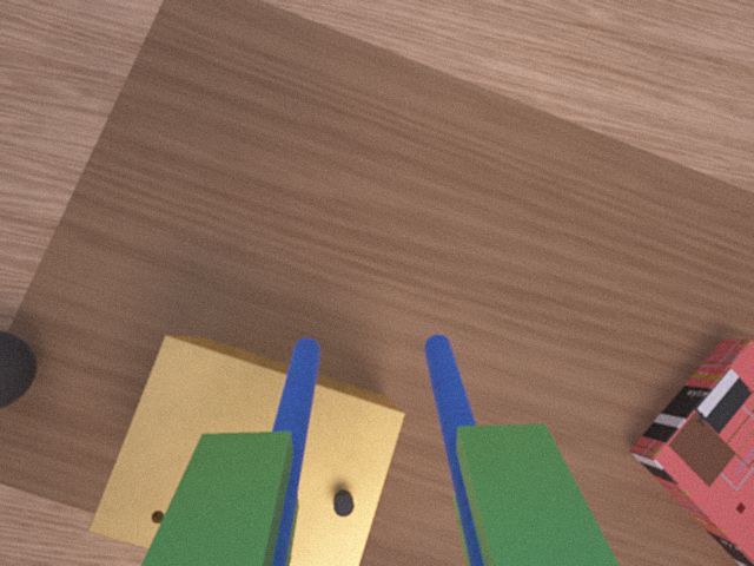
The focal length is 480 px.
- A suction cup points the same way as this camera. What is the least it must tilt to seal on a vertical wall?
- ~80°
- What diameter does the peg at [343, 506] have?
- ~8 mm
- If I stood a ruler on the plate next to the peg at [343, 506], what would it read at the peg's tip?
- ~7 mm
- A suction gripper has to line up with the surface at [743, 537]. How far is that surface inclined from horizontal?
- ~0°
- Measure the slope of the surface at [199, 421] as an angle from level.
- ~0°
